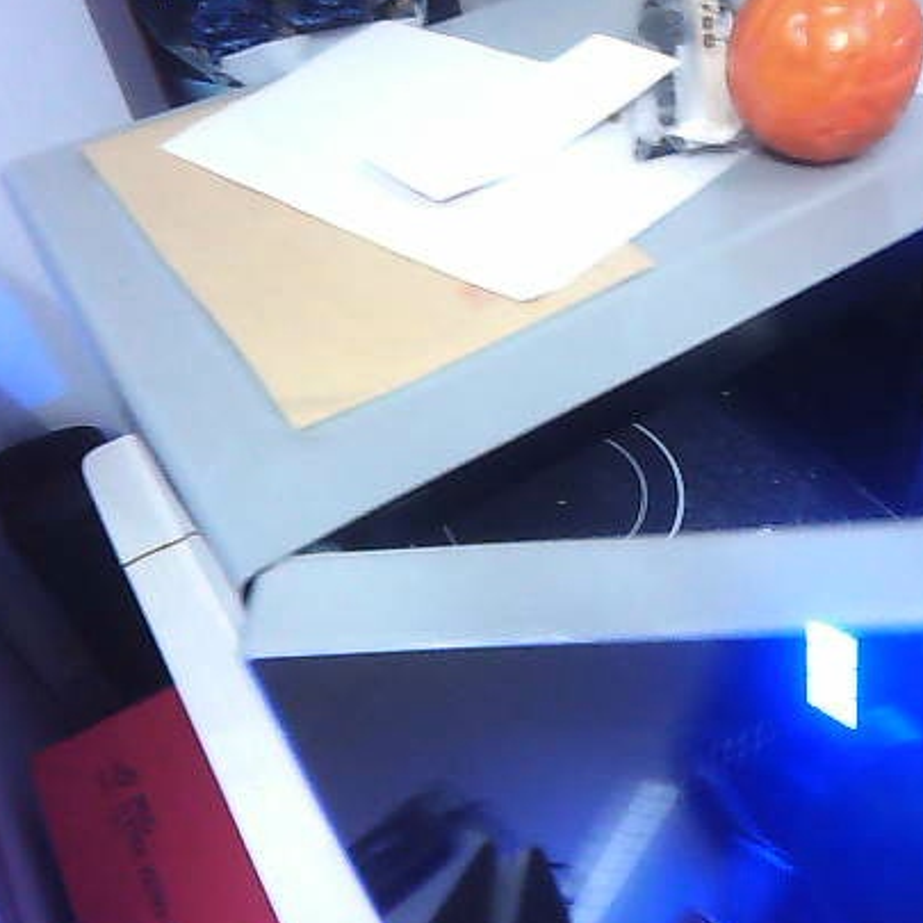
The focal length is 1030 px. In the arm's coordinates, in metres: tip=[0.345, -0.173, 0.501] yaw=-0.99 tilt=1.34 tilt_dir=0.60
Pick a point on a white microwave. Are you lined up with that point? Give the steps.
White microwave: at (137, 354)
Spot straight below the gripper: below the picture
Offset right in the picture ≈ -0.169 m
Offset up in the picture ≈ 0.244 m
Picture right, in the arm's axes = (cos(yaw), sin(yaw)) = (cos(-0.99), sin(-0.99)) = (0.549, -0.836)
Picture up, in the arm's axes = (-sin(yaw), cos(yaw)) = (0.836, 0.549)
Move = offset right × picture right + offset up × picture up = -0.169 × (0.549, -0.836) + 0.244 × (0.836, 0.549) = (0.111, 0.275) m
Target = tip + move = (0.345, -0.173) + (0.111, 0.275) = (0.456, 0.102) m
Distance to move = √(0.111² + 0.275²) = 0.297 m
Lined up (within 0.02 m)? 0.297 ≥ 0.02, so no
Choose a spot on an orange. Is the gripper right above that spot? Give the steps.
Orange: at (828, 58)
Spot straight below the gripper: below the picture
Offset right in the picture ≈ 0.082 m
Offset up in the picture ≈ 0.347 m
Picture right, in the arm's axes = (cos(yaw), sin(yaw)) = (cos(-0.99), sin(-0.99)) = (0.549, -0.836)
Picture up, in the arm's axes = (-sin(yaw), cos(yaw)) = (0.836, 0.549)
Move = offset right × picture right + offset up × picture up = 0.082 × (0.549, -0.836) + 0.347 × (0.836, 0.549) = (0.335, 0.122) m
Target = tip + move = (0.345, -0.173) + (0.335, 0.122) = (0.680, -0.051) m
Distance to move = √(0.335² + 0.122²) = 0.357 m
Lined up (within 0.02 m)? 0.357 ≥ 0.02, so no
